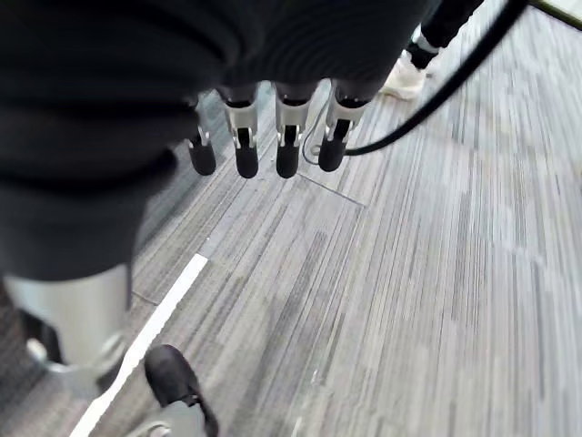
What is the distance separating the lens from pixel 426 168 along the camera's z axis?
2.841 ft

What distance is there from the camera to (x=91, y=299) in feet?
0.311

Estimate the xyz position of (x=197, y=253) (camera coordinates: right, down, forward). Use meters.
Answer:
(-0.181, 0.039, 0.593)

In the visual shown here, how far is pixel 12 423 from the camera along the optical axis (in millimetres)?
418

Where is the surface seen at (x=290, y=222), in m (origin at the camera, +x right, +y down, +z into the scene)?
(0.014, -0.029, 0.672)

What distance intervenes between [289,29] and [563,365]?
92.5cm

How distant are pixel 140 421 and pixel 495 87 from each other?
166.2 centimetres

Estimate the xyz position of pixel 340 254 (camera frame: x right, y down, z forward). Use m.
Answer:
(0.130, 0.046, 0.662)

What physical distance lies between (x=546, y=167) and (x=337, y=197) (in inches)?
33.65

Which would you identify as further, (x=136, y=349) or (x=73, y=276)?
(x=136, y=349)

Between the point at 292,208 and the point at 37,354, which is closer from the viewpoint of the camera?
the point at 37,354

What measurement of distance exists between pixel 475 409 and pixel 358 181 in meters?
0.562

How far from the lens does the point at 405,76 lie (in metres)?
1.009

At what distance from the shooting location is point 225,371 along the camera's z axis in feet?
1.700

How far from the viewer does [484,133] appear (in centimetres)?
102.8

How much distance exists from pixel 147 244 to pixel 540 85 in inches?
73.78

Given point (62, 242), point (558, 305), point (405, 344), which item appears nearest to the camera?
point (62, 242)

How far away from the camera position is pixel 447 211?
800mm

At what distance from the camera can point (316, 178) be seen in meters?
0.752

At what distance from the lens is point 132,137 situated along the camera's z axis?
0.061m

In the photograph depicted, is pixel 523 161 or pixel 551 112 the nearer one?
pixel 523 161

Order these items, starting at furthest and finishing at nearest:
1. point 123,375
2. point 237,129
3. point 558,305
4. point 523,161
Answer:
1. point 523,161
2. point 558,305
3. point 123,375
4. point 237,129

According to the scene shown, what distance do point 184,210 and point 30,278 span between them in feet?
1.872
